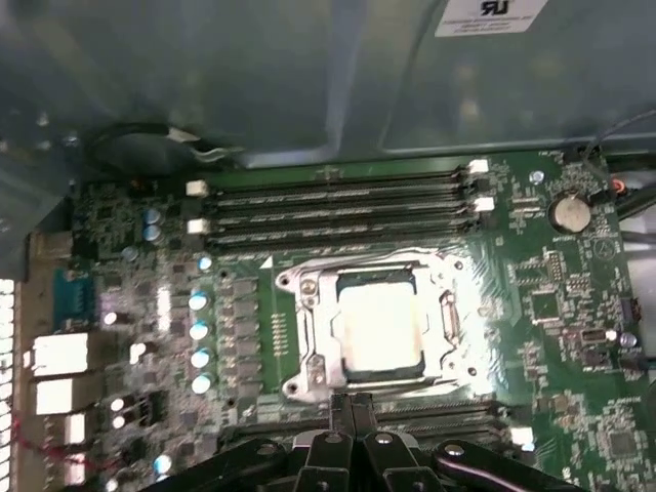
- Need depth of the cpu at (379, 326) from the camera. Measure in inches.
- 8.3 inches
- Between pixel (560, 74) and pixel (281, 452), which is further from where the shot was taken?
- pixel (560, 74)
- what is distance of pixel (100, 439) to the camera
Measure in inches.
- 8.1 inches
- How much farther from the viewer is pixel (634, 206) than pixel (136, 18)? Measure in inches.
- 5.0 inches
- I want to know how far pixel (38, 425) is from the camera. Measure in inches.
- 7.3 inches
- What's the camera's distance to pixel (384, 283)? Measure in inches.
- 8.4 inches
